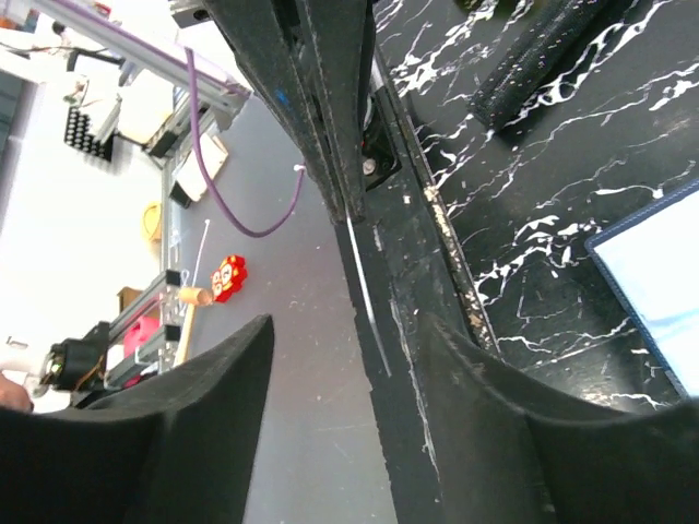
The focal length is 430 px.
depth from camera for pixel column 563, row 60 14.4 in
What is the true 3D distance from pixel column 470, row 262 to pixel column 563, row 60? 7.5 in
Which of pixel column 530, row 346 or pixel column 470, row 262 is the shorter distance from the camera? Pixel column 530, row 346
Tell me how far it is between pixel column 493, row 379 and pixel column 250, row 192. 25.1 in
